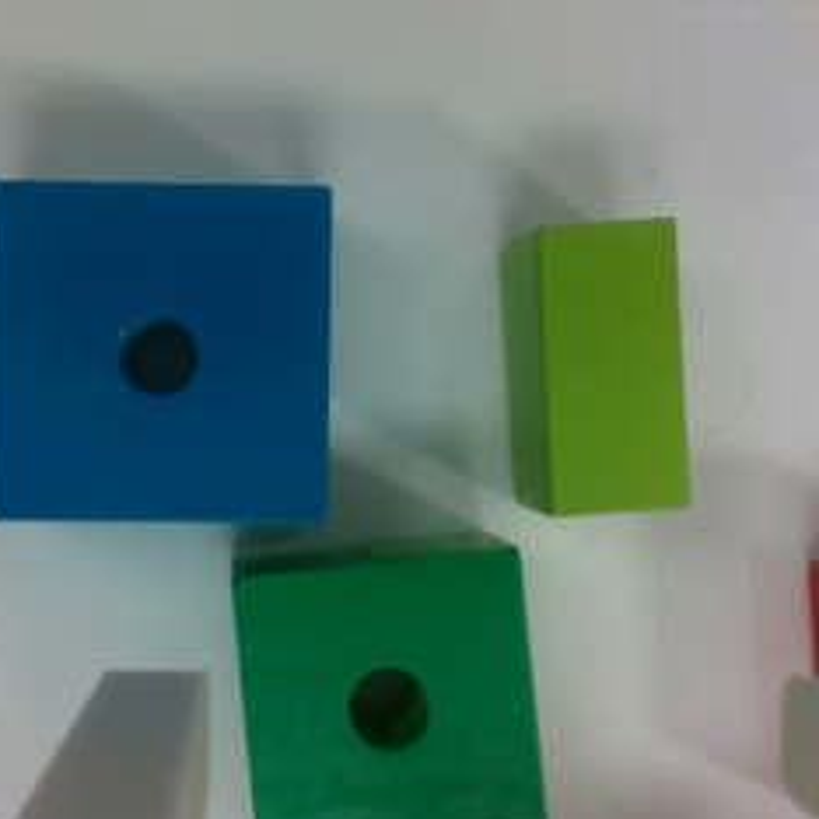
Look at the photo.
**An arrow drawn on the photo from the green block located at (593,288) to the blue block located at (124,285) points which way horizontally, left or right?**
left

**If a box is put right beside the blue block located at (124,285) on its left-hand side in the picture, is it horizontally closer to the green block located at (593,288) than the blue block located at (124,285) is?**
no

